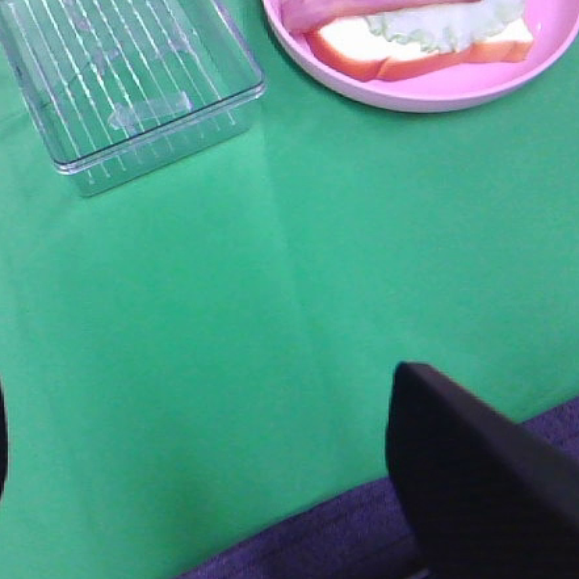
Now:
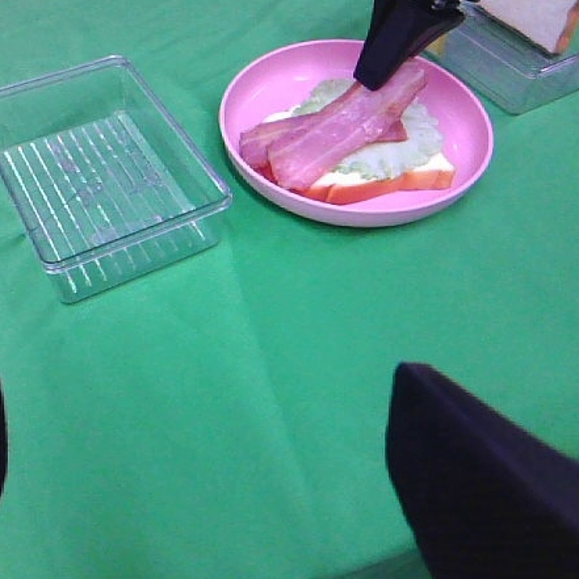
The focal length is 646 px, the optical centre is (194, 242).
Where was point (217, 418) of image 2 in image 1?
[241, 329]
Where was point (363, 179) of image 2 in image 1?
[423, 52]
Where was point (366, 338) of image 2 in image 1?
[406, 245]
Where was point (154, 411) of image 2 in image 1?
[177, 320]
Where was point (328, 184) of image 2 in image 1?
[381, 58]
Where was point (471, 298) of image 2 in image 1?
[529, 201]
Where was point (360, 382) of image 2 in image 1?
[394, 296]
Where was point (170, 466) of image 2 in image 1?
[192, 378]
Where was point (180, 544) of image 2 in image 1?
[201, 455]
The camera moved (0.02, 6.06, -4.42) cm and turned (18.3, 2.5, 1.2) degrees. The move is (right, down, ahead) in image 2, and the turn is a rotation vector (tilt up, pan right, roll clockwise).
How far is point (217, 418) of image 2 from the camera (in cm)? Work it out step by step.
Match in image 1: (241, 329)
Lens distortion: small
With the camera's turn undone = (241, 329) rotated by (-18.3, -2.5, -1.2) degrees = (220, 555)
Disparity in y = 555 - 418 = 137 px
Pixels from centre = 555 - 242 = 313 px
Depth = (focal length * move down - pixels from centre * move ahead) / disparity = (646 * 6.06 - 313 * (-4.42)) / 137 = (3914.76 - (-1383.46)) / 137 = 5298.22 / 137 = 38.7 cm
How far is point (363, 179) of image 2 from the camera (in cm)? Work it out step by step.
Match in image 1: (423, 52)
Lens distortion: small
With the camera's turn undone = (423, 52) rotated by (-18.3, -2.5, -1.2) degrees = (381, 261)
Disparity in y = 261 - 179 = 82 px
Pixels from centre = 261 - 242 = 19 px
Depth = (focal length * move down - pixels from centre * move ahead) / disparity = (646 * 6.06 - 19 * (-4.42)) / 82 = (3914.76 - (-83.98)) / 82 = 3998.74 / 82 = 48.8 cm
